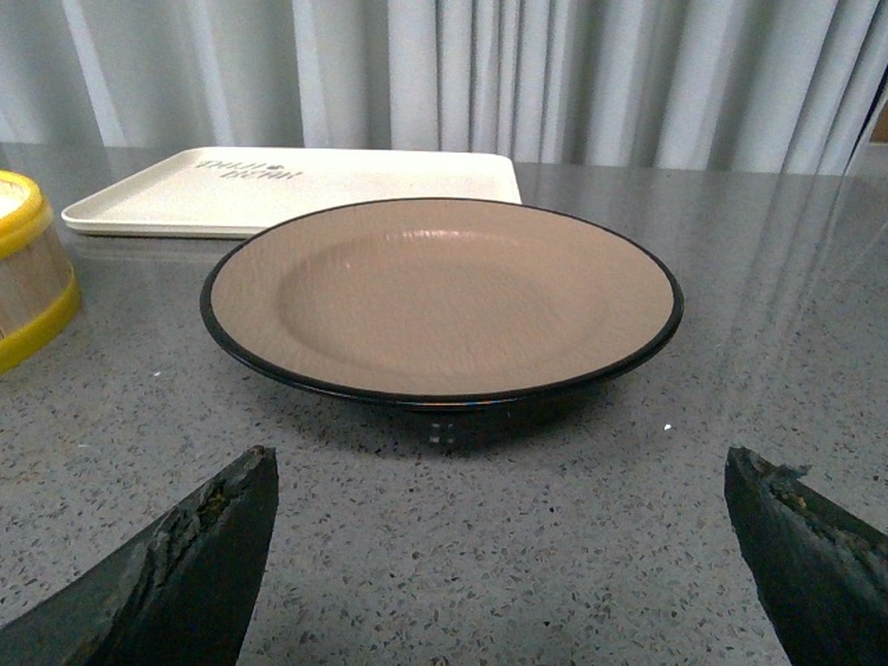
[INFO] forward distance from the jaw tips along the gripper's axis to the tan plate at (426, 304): 19.5 centimetres
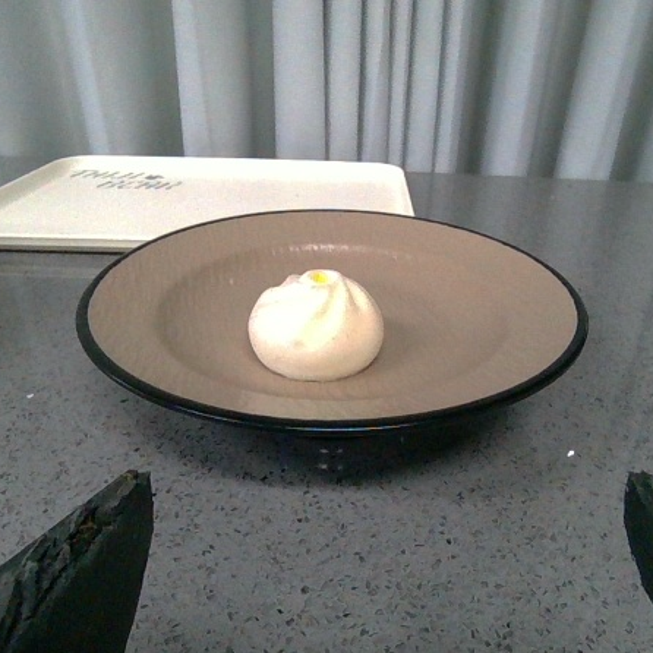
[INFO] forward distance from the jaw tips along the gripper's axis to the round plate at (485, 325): 17.1 centimetres
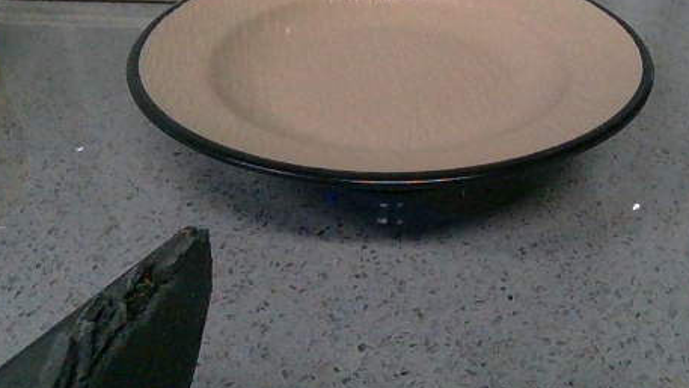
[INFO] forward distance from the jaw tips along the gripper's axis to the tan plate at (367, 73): 19.4 centimetres
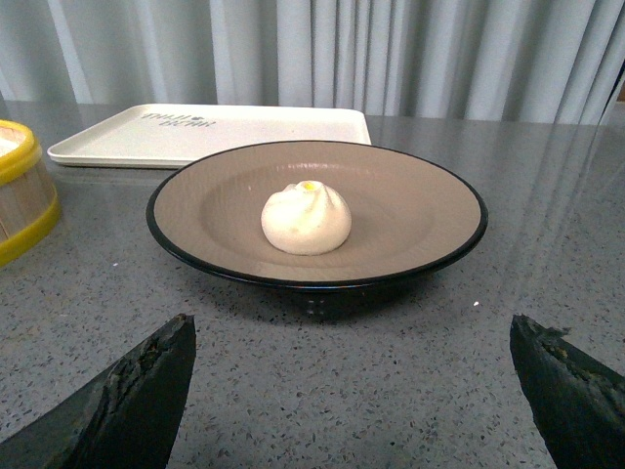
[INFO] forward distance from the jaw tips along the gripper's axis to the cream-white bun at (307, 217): 13.1 centimetres
